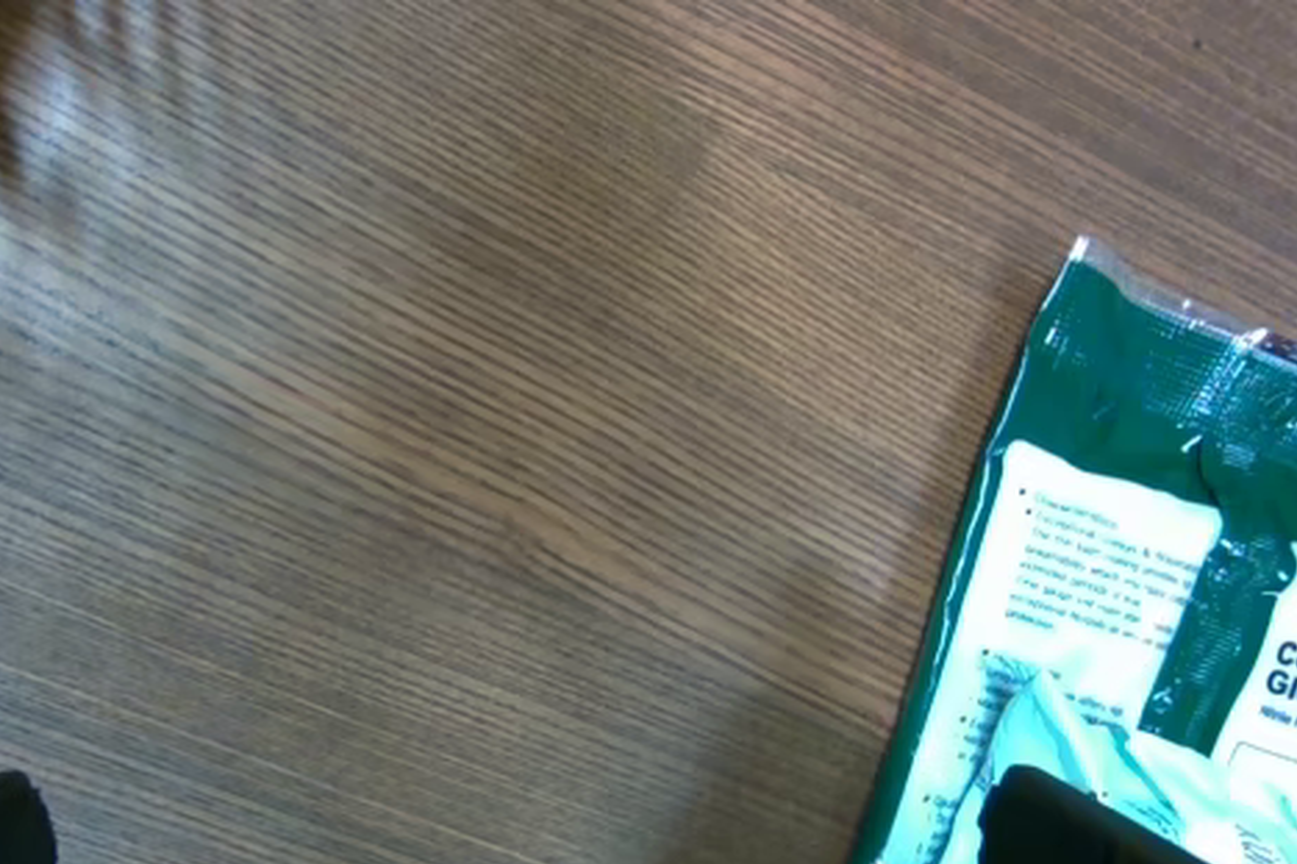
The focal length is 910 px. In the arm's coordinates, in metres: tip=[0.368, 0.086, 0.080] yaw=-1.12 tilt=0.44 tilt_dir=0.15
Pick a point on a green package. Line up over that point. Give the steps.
Green package: pixel (1176, 565)
Spot straight below the gripper: (454, 646)
Offset right in the picture: about 0.163 m
Offset up in the picture: about 0.017 m
Picture right, in the arm's axes = (cos(yaw), sin(yaw)) = (cos(-1.12), sin(-1.12)) = (0.436, -0.900)
Picture up, in the arm's axes = (-sin(yaw), cos(yaw)) = (0.900, 0.436)
Move = offset right * picture right + offset up * picture up = 0.163 * (0.436, -0.900) + 0.017 * (0.900, 0.436) = (0.086, -0.139) m
Target = tip + move = (0.368, 0.086) + (0.086, -0.139) = (0.454, -0.053) m
Distance to move = sqrt(0.086^2 + (-0.139)^2) = 0.163 m
Lined up before moving (within 0.02 m)? 0.163 >= 0.02, so no
